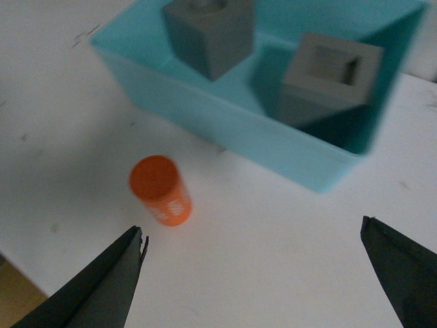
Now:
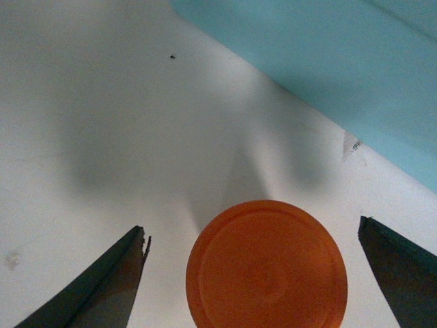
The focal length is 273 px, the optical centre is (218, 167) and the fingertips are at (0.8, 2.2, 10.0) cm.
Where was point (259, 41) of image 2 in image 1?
[170, 105]
